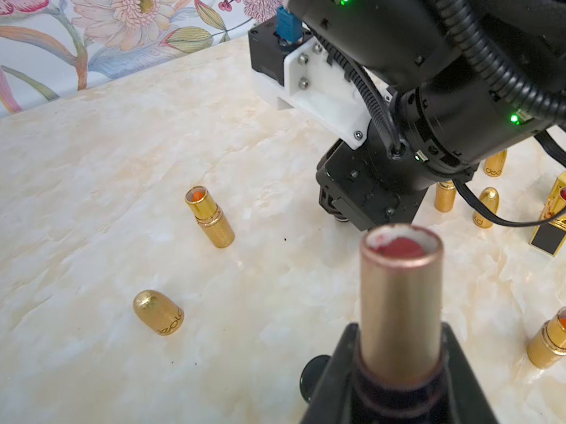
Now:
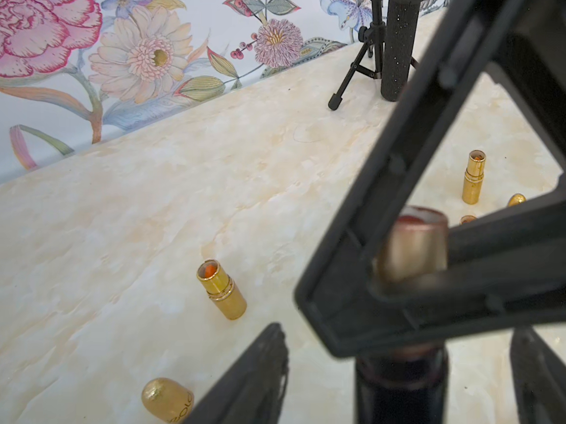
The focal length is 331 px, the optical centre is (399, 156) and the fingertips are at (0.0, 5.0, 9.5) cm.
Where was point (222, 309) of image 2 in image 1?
[210, 236]
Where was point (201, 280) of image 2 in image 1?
[189, 204]
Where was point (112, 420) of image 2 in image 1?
[106, 331]
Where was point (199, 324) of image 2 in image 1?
[189, 251]
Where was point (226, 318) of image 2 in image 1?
[214, 246]
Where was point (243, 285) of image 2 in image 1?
[231, 218]
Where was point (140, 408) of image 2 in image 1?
[133, 319]
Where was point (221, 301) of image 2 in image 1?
[210, 227]
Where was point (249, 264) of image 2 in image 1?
[237, 200]
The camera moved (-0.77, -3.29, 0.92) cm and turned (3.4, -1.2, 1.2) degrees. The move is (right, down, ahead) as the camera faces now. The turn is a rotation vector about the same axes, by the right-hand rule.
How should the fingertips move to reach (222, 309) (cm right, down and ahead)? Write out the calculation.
In image 1: (210, 236)
Lens distortion: small, but non-square pixels can throw off triangulation
Estimated depth ≈ 26.5 cm
Right of the camera ≈ -14.2 cm
Down from the camera ≈ 11.5 cm
Offset = (right, down, depth) − fingertips = (-14.2, 11.5, 26.5) − (0.0, 5.0, 9.5) = (-14.2, 6.5, 17.0) cm
Between the fingers? no
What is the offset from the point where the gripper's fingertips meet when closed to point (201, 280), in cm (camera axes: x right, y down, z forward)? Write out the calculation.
In image 1: (189, 204)
Lens distortion: small, but non-square pixels can throw off triangulation
Estimated depth ≈ 24.0 cm
Right of the camera ≈ -14.4 cm
Down from the camera ≈ 8.5 cm
Offset = (right, down, depth) − fingertips = (-14.4, 8.5, 24.0) − (0.0, 5.0, 9.5) = (-14.4, 3.5, 14.5) cm
Between the fingers? no
